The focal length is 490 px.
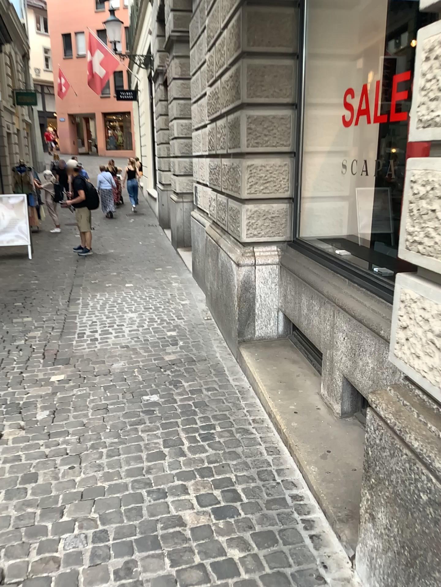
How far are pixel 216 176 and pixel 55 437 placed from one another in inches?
97.5

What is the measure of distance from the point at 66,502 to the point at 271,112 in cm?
266

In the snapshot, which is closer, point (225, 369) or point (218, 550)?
point (218, 550)

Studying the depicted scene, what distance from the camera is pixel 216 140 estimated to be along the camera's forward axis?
3990mm

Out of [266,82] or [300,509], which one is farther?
[266,82]

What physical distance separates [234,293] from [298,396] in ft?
3.81

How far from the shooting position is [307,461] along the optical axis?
7.53ft

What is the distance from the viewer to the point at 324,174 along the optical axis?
360 cm

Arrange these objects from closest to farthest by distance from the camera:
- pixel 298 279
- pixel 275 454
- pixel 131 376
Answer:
pixel 275 454, pixel 298 279, pixel 131 376

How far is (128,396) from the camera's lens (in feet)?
10.3

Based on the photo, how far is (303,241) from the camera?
11.8 feet

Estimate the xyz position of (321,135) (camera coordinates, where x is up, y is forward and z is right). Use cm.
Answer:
(110, 352, 74)

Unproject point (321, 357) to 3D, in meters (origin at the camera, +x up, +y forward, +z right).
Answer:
(-0.43, 2.95, 0.62)

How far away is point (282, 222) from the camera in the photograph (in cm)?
357

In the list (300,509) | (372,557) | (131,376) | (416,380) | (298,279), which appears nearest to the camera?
(416,380)

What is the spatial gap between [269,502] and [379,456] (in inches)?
29.7

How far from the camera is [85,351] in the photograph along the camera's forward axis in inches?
158

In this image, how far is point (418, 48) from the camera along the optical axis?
1.24 meters

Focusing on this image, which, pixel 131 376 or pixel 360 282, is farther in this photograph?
pixel 131 376

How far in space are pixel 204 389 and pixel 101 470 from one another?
1.02m

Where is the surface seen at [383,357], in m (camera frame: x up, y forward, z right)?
(-0.32, 2.20, 0.74)

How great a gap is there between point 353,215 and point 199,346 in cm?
162

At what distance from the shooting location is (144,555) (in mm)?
1788
